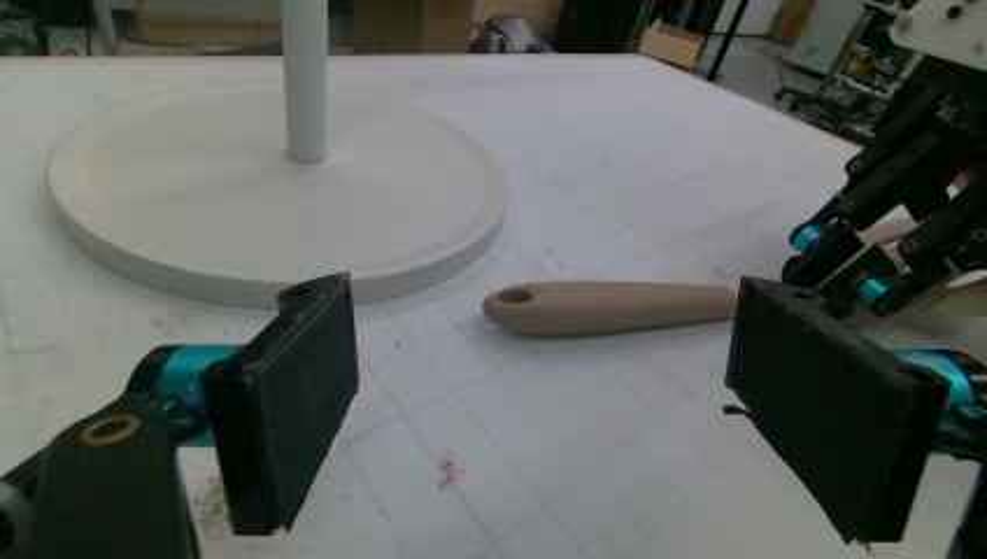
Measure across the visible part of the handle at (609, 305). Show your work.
Physical size ≈ 2.0 cm
Edges: (609, 282), (609, 331)
Size in the image = 331 − 282 = 49 px
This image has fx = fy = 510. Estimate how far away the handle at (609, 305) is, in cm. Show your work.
Depth = focal length × physical size / size in the image = 510 × 2.0 / 49 = 20.8 cm
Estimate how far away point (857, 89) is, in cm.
327.9
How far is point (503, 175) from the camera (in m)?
0.285
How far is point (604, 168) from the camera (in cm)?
34.8
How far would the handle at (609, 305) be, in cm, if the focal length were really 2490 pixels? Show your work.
Depth = focal length × physical size / size in the image = 2490 × 2.0 / 49 = 101.6 cm
